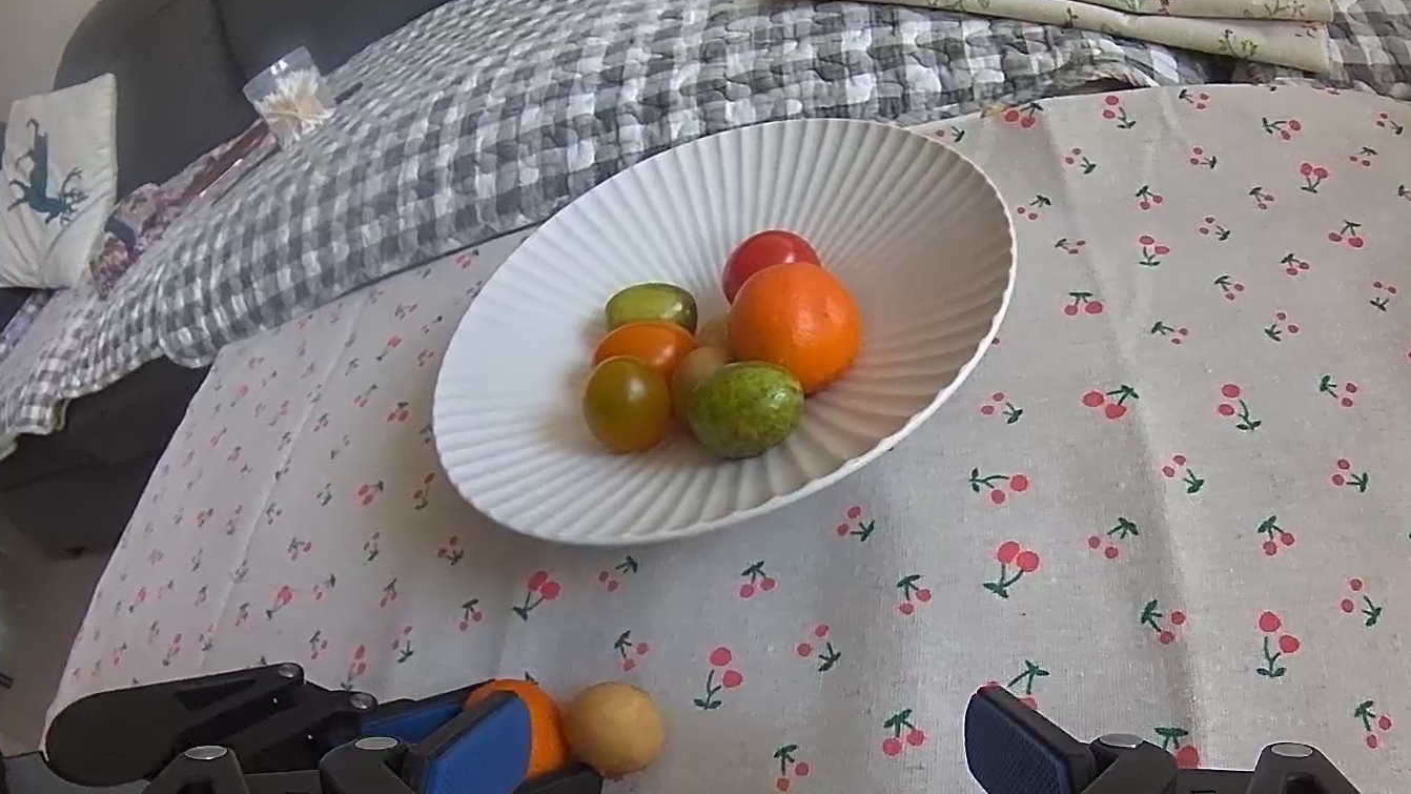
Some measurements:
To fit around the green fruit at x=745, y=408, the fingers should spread 3.3 centimeters.
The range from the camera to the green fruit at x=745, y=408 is 21.6 centimeters.
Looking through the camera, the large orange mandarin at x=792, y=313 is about 22.7 centimeters away.
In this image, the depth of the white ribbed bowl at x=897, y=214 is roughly 26.9 centimeters.
